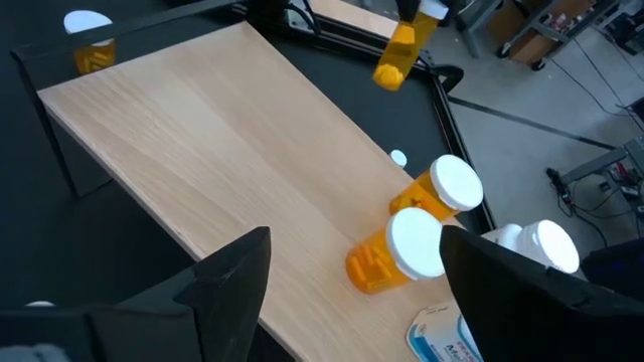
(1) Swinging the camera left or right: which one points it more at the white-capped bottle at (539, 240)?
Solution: Right.
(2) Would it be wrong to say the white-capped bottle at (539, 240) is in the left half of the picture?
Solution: Yes.
